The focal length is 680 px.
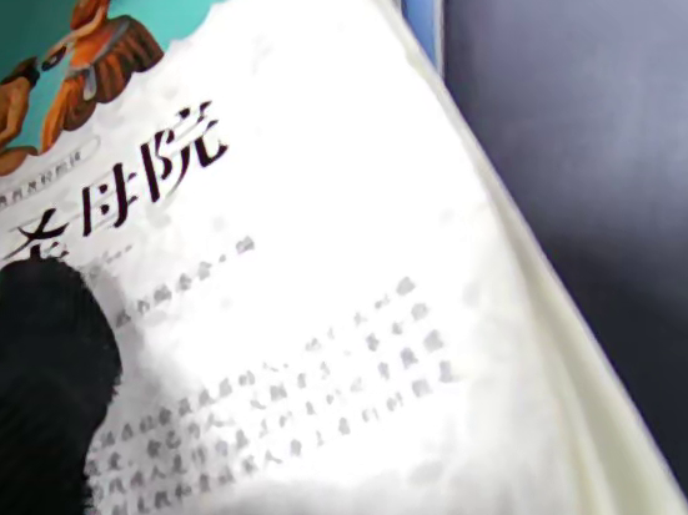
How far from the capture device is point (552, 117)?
0.526 ft

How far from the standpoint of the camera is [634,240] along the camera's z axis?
5.75 inches

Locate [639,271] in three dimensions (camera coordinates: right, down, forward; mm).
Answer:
(51, 3, 144)

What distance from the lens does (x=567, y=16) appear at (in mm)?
166

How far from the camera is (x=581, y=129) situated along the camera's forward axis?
15.7 centimetres

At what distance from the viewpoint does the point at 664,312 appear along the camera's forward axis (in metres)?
0.140

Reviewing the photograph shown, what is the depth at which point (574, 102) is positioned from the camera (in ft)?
0.523

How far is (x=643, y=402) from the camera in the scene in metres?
0.136

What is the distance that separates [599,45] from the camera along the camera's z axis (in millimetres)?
161

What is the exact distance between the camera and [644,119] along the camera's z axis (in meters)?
0.152
